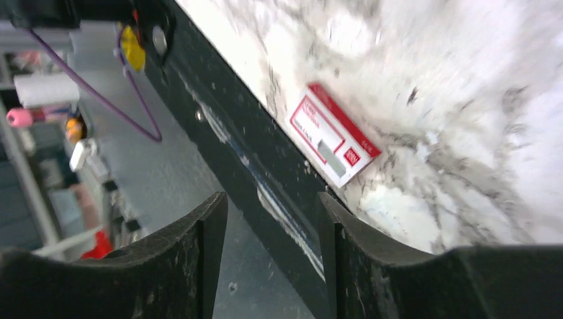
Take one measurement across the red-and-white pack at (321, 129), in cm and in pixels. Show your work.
Real span ≈ 6.4 cm
Opposite edges: (298, 103), (359, 171)
Span in pixels = √((359 - 298)² + (171 - 103)²) = 91 px
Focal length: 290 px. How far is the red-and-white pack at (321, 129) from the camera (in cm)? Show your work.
Distance from the camera = focal length · real span / span in pixels = 290 · 6.4 / 91 = 20.4 cm
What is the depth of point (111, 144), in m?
0.62
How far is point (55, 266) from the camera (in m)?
0.04
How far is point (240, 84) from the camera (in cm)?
27.1
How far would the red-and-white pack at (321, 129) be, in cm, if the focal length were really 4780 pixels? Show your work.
Distance from the camera = focal length · real span / span in pixels = 4780 · 6.4 / 91 = 336.2 cm
